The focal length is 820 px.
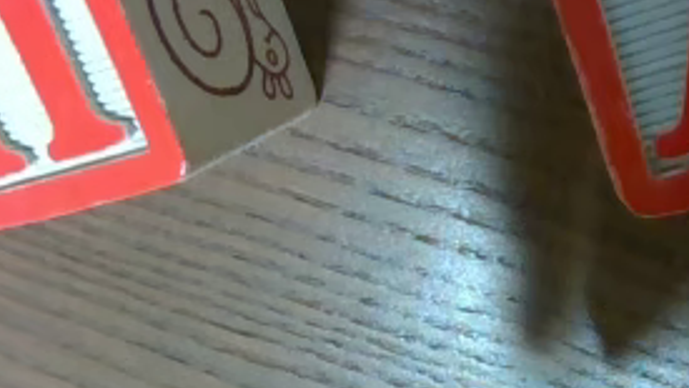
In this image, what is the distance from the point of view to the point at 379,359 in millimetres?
119

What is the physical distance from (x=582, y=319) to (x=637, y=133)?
46 millimetres

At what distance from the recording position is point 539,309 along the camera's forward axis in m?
0.107

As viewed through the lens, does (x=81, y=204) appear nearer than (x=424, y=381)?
Yes

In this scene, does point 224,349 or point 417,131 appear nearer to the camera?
point 417,131

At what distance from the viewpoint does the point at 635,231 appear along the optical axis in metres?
0.099

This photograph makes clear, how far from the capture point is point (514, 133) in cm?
10.1

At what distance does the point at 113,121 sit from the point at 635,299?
6.4 centimetres

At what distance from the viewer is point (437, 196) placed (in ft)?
0.353

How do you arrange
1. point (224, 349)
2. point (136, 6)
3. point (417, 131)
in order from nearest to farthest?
1. point (136, 6)
2. point (417, 131)
3. point (224, 349)

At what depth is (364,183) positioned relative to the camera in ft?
0.365

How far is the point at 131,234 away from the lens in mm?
129

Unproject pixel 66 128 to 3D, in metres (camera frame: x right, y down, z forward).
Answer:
(-0.026, -0.006, 0.087)

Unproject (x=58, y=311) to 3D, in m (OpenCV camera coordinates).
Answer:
(-0.043, 0.019, 0.139)

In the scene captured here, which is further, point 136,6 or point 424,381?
point 424,381

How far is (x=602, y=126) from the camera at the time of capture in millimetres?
66

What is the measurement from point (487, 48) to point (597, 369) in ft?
0.149

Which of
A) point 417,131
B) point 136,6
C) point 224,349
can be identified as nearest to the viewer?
point 136,6

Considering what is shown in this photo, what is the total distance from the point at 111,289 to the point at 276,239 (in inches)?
1.19

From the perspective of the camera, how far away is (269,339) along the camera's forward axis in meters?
0.125

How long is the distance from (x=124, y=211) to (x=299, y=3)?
42mm

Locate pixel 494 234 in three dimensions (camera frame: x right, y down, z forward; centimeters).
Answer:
(2.0, 0.5, 10.6)
